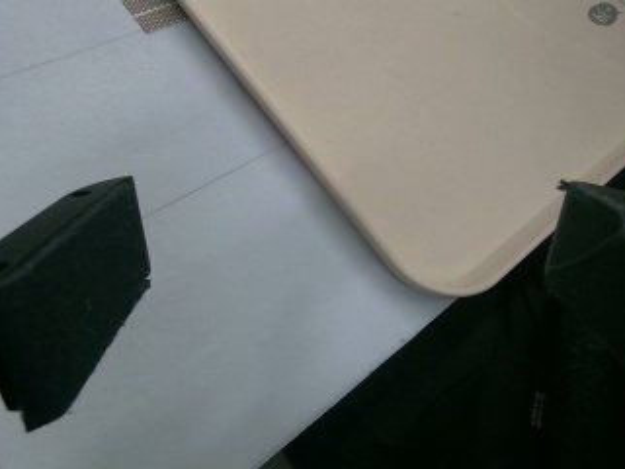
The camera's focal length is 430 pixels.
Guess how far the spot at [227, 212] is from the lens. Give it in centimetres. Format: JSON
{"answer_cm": 18.6}
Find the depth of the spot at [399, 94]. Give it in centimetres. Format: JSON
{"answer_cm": 22.9}
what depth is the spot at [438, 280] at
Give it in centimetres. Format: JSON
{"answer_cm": 19.0}
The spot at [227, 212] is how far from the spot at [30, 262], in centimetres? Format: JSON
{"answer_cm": 12.5}
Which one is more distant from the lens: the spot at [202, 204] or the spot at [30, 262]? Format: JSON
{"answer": "spot at [202, 204]"}
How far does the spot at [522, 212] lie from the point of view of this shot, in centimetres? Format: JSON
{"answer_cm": 21.5}
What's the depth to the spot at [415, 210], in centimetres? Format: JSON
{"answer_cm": 20.2}
